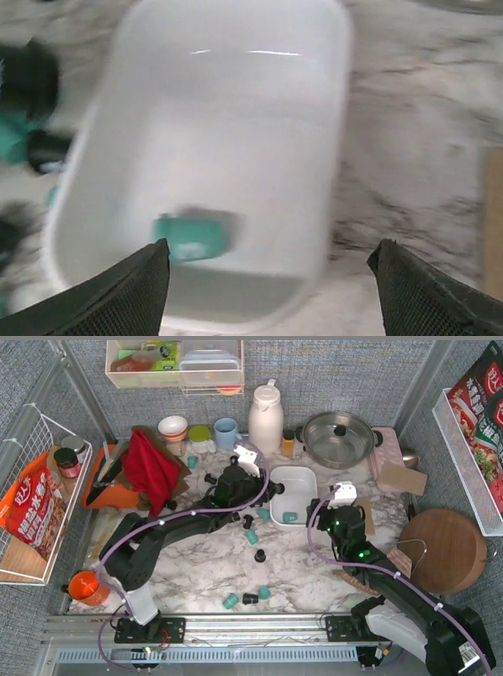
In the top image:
(1) distance left right from fingers to the teal capsule at pixel (192, 236)? No need to be exact. Don't use digits.
Solution: forty-nine millimetres to the left
(2) After going 200 millimetres forward, am I still short of the teal capsule at pixel (192, 236)?
Solution: no
